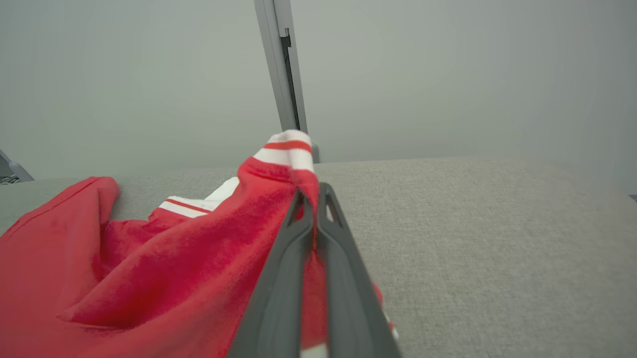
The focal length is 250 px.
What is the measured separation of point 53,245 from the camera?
0.827ft

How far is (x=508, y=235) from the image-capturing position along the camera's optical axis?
21.2 centimetres

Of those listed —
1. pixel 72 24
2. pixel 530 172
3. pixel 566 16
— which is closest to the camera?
pixel 530 172

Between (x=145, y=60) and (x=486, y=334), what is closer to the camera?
(x=486, y=334)

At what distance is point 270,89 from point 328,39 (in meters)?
0.163

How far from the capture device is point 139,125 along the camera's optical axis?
2.071ft

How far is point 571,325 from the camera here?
0.150m

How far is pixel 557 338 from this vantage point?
0.476 ft

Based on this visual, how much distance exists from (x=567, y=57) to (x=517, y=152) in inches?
8.65

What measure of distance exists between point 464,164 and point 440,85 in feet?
0.872

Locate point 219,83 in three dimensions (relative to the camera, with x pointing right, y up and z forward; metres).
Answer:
(-0.217, 0.210, 0.543)

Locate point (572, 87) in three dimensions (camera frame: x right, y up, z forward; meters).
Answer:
(0.529, 0.184, 0.471)

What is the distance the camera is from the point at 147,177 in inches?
14.35

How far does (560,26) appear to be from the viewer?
0.411 metres

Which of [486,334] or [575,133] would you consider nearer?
[486,334]

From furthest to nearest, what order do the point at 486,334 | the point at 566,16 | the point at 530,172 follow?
the point at 566,16 → the point at 530,172 → the point at 486,334

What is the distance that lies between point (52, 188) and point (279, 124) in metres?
0.431

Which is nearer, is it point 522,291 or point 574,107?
point 522,291

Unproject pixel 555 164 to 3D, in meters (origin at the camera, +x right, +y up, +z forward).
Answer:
(0.303, 0.016, 0.295)

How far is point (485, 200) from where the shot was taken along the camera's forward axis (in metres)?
0.250

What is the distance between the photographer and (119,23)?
48.1cm

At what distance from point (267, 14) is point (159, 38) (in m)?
0.237

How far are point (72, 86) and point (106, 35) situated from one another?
192 mm
